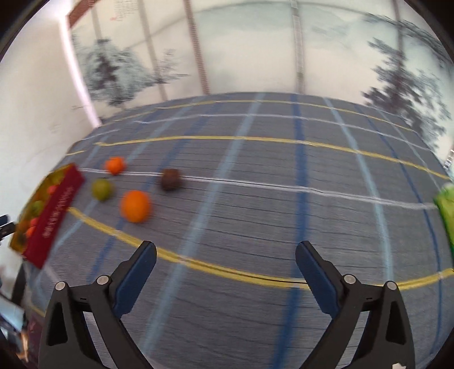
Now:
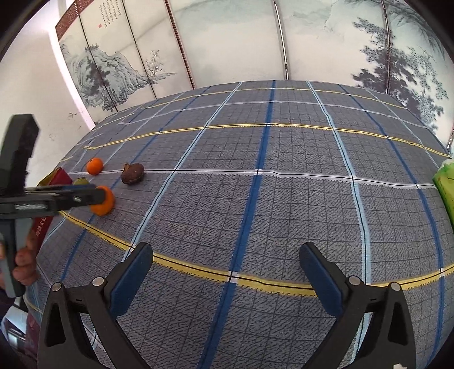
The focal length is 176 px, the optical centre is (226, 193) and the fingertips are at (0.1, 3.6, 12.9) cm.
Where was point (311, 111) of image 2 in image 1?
[335, 132]
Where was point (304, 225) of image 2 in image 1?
[345, 238]
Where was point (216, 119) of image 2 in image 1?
[248, 130]
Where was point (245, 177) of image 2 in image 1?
[290, 193]
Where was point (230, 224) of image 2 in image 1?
[286, 237]
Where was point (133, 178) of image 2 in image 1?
[173, 185]
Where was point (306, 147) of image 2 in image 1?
[337, 168]
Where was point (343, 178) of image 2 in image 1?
[370, 199]
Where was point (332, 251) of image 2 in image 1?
[366, 258]
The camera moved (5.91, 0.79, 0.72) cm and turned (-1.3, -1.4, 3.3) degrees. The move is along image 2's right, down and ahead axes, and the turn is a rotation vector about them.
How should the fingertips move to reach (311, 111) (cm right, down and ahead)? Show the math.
Same point in image 1: (335, 132)
Lens distortion: too large to triangulate
Estimated depth ≈ 25.8 cm
Right of the camera ≈ 15.0 cm
Down from the camera ≈ -14.3 cm
From the fingertips = (right, down, depth) - fingertips = (15.0, -14.3, 25.8) - (0.1, 3.6, 12.9) = (14.9, -17.9, 12.9) cm
Would closing now pinch that exact spot? no
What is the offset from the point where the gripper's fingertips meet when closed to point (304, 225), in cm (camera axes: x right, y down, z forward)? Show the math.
Same point in image 1: (345, 238)
Lens distortion: too large to triangulate
Estimated depth ≈ 13.0 cm
Right of the camera ≈ 6.3 cm
Down from the camera ≈ 2.6 cm
From the fingertips = (right, down, depth) - fingertips = (6.3, 2.6, 13.0) - (0.1, 3.6, 12.9) = (6.2, -1.0, 0.1) cm
Would closing now pinch that exact spot? no
